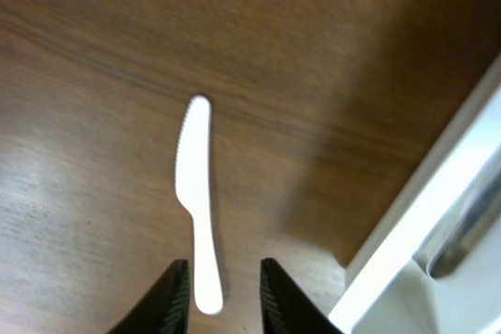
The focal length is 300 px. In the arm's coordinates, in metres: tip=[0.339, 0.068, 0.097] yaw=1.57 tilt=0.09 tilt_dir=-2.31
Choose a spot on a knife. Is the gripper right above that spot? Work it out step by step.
Knife: at (192, 168)
Going straight down, the gripper lands at: (238, 155)
Offset right in the picture ≈ -0.030 m
Offset up in the picture ≈ -0.010 m
Picture right, in the arm's axes = (cos(yaw), sin(yaw)) = (cos(1.57), sin(1.57)) = (0.001, 1.000)
Picture up, in the arm's axes = (-sin(yaw), cos(yaw)) = (-1.000, 0.001)
Move = offset right * picture right + offset up * picture up = -0.030 * (0.001, 1.000) + (-0.010) * (-1.000, 0.001) = (0.010, -0.030) m
Target = tip + move = (0.339, 0.068) + (0.010, -0.030) = (0.349, 0.038) m
Distance to move = sqrt(0.010^2 + (-0.030)^2) = 0.032 m
Lined up (within 0.02 m)? 0.032 >= 0.02, so no
